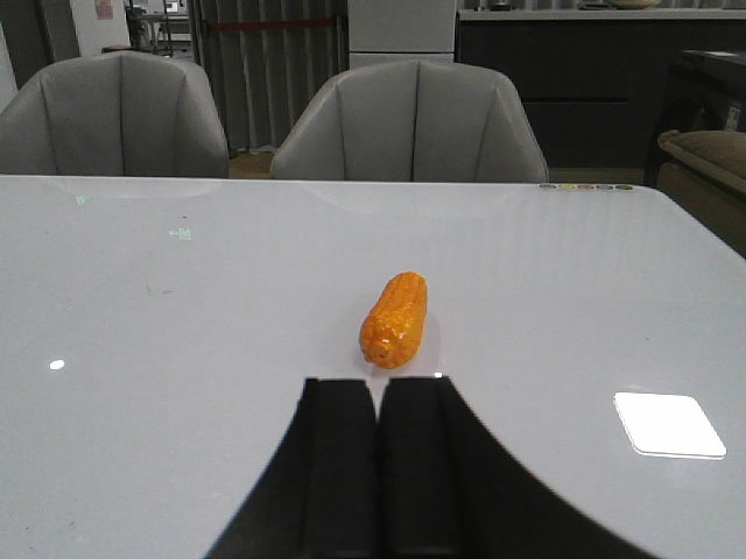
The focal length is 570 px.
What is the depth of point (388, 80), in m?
1.063
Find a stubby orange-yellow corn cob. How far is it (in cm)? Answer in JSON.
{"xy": [392, 326], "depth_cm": 43.0}
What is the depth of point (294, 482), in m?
0.085
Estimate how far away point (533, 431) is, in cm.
38.6
